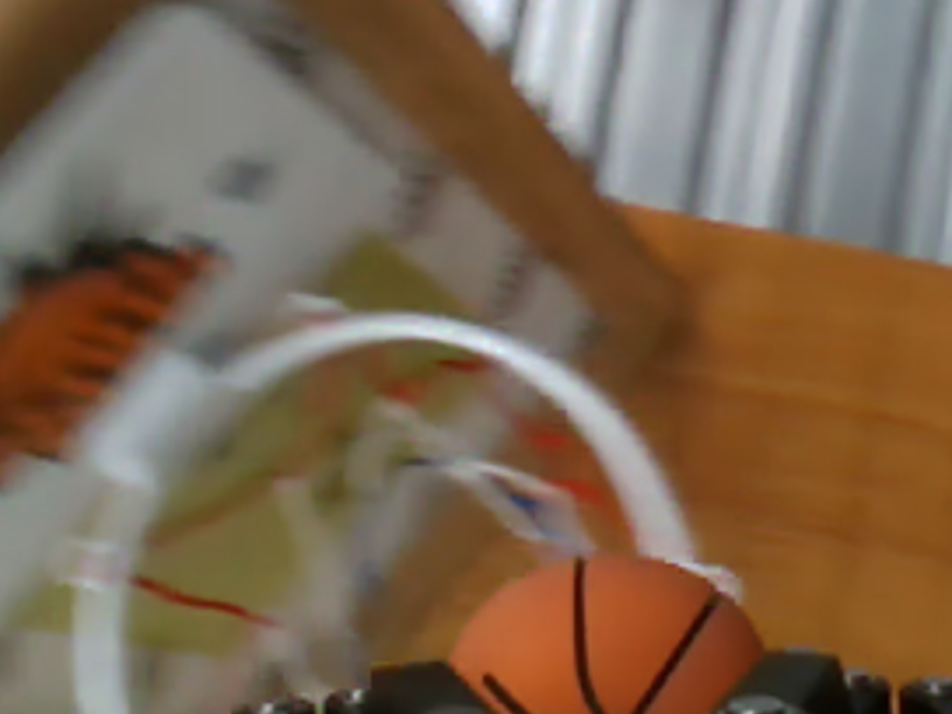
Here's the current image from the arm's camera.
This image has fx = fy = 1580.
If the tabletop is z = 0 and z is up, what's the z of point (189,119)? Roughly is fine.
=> Around 27 centimeters.
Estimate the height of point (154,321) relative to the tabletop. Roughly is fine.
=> Around 23 centimeters.
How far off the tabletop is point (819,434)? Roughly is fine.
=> Around 0 centimeters.
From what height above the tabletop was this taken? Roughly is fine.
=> Around 59 centimeters.
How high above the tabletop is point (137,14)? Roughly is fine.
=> Around 30 centimeters.
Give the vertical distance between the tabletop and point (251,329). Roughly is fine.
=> Around 20 centimeters.
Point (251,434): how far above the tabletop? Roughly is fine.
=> Around 19 centimeters.
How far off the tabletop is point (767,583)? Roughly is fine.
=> Around 0 centimeters.
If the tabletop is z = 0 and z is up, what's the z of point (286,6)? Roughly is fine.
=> Around 27 centimeters.
